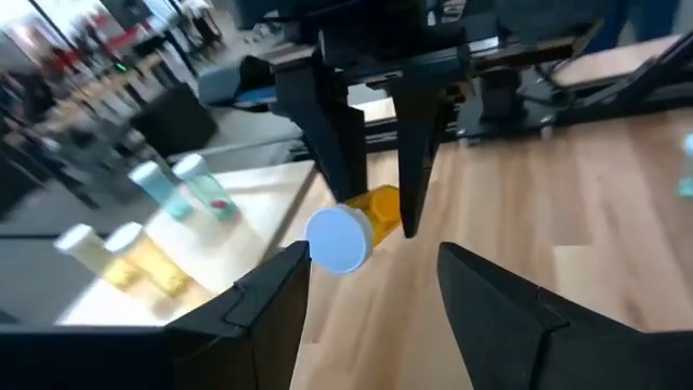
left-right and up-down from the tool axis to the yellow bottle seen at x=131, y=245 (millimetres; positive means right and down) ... -164, 60
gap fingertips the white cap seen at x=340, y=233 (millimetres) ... 28
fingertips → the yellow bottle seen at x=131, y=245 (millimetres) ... 214
